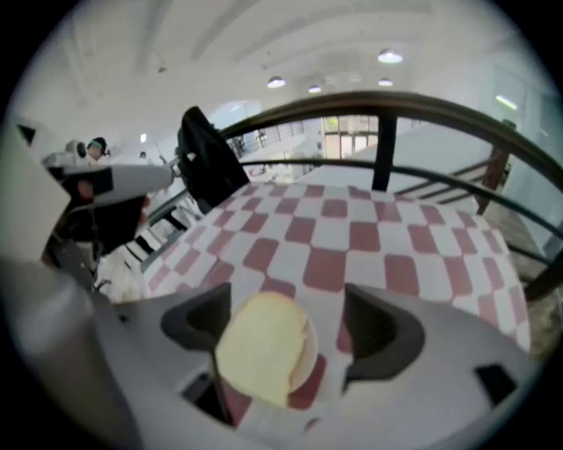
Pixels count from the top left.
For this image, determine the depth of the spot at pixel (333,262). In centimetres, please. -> 23.0 cm from the camera.
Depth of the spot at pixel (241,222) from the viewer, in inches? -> Looks like 15.1 in.
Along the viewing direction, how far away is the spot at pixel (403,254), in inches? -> 7.9 in from the camera.
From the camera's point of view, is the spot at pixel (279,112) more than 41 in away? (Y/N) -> N
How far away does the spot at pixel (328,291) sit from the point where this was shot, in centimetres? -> The spot at pixel (328,291) sits about 19.4 cm away.
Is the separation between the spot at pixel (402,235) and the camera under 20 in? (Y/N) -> Y
